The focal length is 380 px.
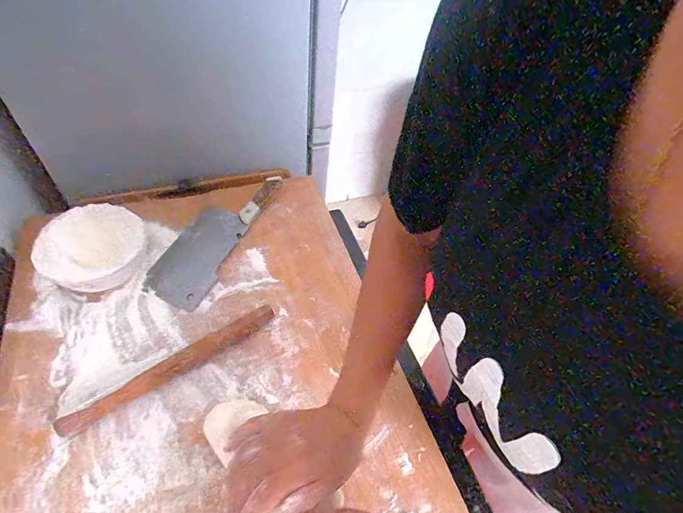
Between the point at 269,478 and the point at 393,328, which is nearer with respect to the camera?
the point at 269,478

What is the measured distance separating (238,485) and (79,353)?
314 mm

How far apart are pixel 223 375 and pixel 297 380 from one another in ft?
0.33

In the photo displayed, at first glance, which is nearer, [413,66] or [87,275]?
[87,275]

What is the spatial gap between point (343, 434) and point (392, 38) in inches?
60.99

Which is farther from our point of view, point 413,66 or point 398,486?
point 413,66

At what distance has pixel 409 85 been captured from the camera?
1.84 m

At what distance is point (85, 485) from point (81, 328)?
0.21m

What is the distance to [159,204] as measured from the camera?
0.70 meters

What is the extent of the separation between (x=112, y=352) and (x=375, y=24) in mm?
1358

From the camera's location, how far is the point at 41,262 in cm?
51.5

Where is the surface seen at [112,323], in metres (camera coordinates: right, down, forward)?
(-0.334, 0.098, 0.551)

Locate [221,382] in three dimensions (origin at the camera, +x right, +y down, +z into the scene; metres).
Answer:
(-0.159, 0.168, 0.504)

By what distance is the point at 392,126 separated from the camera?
1951 mm

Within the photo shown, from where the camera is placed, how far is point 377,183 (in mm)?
2143

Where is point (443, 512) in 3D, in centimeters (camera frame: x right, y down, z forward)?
(11.7, 29.4, 43.6)

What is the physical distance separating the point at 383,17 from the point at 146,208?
1.17 meters

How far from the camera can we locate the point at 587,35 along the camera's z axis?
219 millimetres

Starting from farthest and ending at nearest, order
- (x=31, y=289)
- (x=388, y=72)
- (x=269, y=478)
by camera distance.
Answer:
(x=388, y=72) → (x=31, y=289) → (x=269, y=478)

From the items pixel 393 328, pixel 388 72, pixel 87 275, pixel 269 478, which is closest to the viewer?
pixel 269 478

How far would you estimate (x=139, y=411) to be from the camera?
47.1 centimetres

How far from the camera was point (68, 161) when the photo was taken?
745 mm

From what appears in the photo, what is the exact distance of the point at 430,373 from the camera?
0.74 metres
